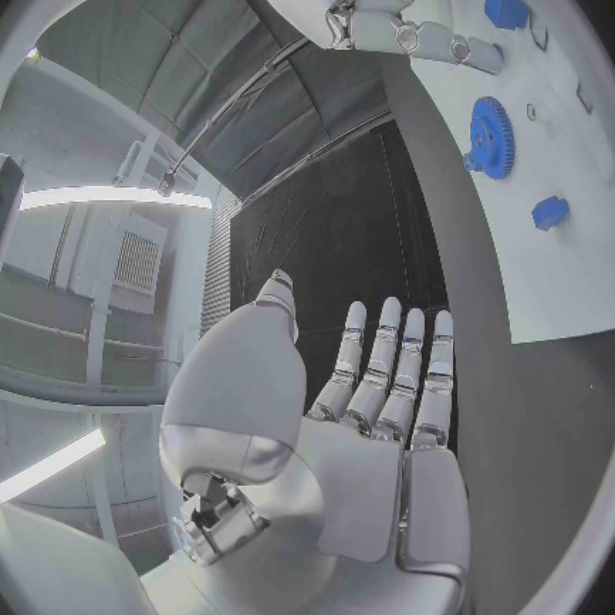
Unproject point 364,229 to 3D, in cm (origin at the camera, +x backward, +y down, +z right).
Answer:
(-77.4, -26.3, 24.0)

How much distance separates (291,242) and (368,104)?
77.6cm

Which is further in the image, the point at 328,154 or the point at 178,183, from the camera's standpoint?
the point at 178,183

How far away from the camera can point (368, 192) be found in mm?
768

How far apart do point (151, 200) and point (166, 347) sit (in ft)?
4.57

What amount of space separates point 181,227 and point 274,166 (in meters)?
1.58

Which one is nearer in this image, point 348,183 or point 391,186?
point 391,186

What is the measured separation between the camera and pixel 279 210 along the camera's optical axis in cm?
111.2

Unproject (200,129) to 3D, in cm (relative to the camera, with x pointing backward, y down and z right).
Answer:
(-88.1, -86.7, -63.5)

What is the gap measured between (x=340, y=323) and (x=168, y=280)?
213.3cm

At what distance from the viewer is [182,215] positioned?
2024mm

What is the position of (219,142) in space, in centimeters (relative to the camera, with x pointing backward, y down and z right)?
(-100.4, -85.6, -56.0)

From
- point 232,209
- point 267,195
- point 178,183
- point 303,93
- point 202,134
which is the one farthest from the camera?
point 178,183

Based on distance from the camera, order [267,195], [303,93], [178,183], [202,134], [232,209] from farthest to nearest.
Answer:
1. [178,183]
2. [232,209]
3. [267,195]
4. [303,93]
5. [202,134]

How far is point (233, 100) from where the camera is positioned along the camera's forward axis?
0.53m

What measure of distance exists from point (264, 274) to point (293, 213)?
0.33m

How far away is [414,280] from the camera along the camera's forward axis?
63.5cm

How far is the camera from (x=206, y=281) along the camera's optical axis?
5.504 ft

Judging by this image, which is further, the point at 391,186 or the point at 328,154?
the point at 328,154

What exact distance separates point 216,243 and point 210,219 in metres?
0.36

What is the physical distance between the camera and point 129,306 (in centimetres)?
156.2

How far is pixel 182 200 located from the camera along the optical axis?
4.682 ft

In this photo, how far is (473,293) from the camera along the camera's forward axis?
229 mm
